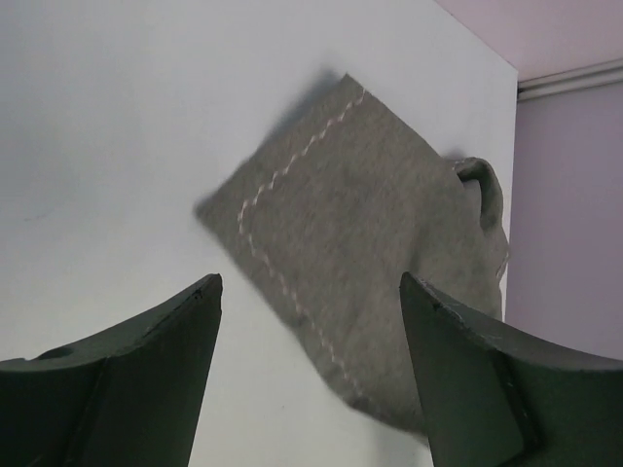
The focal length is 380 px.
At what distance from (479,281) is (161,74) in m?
0.340

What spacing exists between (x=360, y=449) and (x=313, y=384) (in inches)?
4.33

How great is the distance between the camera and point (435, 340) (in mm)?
107

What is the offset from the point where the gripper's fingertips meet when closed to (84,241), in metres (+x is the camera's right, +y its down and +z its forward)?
(-0.122, -0.013, 0.054)

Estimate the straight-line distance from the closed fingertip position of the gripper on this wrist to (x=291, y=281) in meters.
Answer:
0.156

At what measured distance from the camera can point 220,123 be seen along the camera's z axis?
25.4 cm

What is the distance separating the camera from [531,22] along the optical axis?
464 millimetres

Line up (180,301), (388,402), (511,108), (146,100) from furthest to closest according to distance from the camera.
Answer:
(511,108)
(388,402)
(146,100)
(180,301)

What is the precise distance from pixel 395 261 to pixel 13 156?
0.993ft

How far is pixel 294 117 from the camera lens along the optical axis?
0.972ft

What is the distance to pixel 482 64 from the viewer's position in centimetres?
51.7

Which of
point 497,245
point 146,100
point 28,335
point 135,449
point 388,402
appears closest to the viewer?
point 135,449

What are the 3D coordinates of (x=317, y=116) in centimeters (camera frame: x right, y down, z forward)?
(0.5, -9.5, 30.2)

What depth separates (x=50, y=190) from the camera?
0.192 meters

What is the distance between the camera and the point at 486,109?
1.743 feet

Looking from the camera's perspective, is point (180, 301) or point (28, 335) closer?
point (180, 301)

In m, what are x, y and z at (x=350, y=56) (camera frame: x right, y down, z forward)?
(0.035, -0.159, 0.336)

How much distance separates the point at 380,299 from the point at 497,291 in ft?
0.446

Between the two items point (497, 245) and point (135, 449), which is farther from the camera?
point (497, 245)

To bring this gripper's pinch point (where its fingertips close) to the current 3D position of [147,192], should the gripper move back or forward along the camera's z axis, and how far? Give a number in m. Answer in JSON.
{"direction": "forward", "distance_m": 0.075}

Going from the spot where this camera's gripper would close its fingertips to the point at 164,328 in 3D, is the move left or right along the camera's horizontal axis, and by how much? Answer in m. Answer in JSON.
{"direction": "left", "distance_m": 0.034}

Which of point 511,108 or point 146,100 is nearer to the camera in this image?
point 146,100

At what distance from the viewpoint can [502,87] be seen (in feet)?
1.870

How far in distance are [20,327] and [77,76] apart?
0.132 metres

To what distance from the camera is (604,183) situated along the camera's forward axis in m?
0.588

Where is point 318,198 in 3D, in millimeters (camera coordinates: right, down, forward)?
(6, -29, 316)

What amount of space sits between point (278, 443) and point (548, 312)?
1.801 feet
